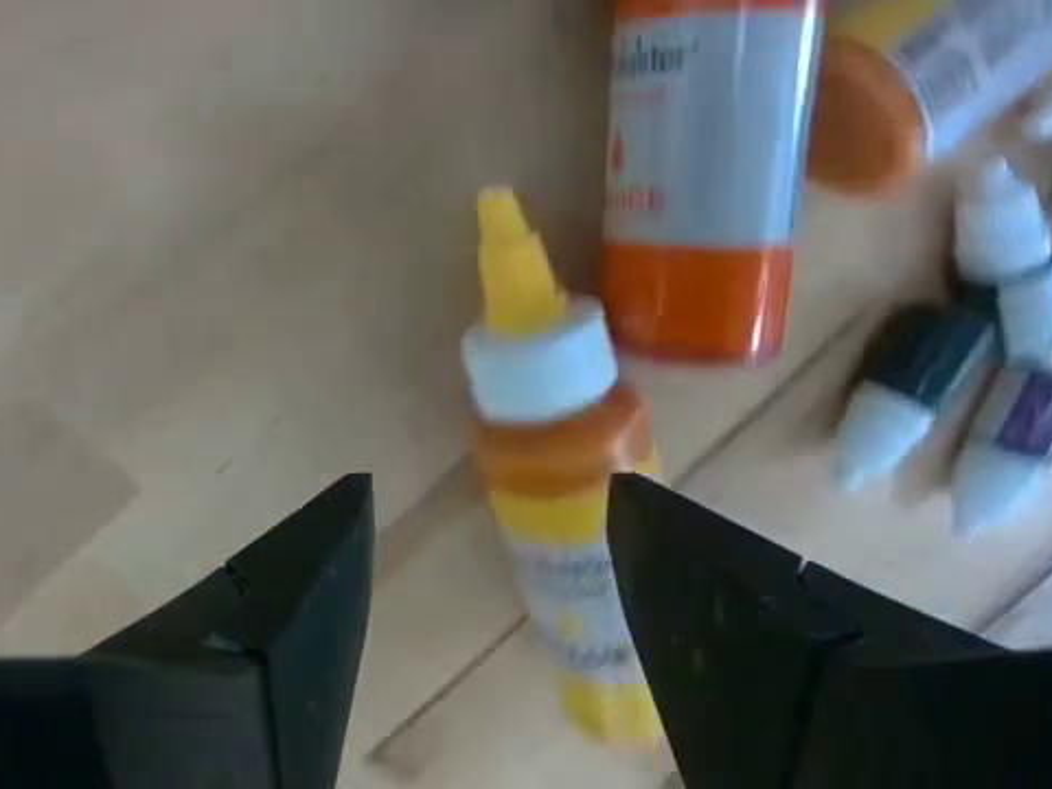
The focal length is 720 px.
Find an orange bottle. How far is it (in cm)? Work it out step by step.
Position in the image: (702, 187)
Endpoints: (608, 175), (798, 184)
Size in pixels = sqrt((798 - 608)^2 + (184 - 175)^2) = 190 px
Physical size ≈ 3.3 cm
Depth = focal length * physical size / size in pixels = 720 * 3.3 / 190 = 12.5 cm
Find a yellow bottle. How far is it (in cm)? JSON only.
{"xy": [540, 448], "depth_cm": 13.2}
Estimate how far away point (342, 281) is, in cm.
14.2
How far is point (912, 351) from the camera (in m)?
0.168
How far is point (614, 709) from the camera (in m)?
0.150
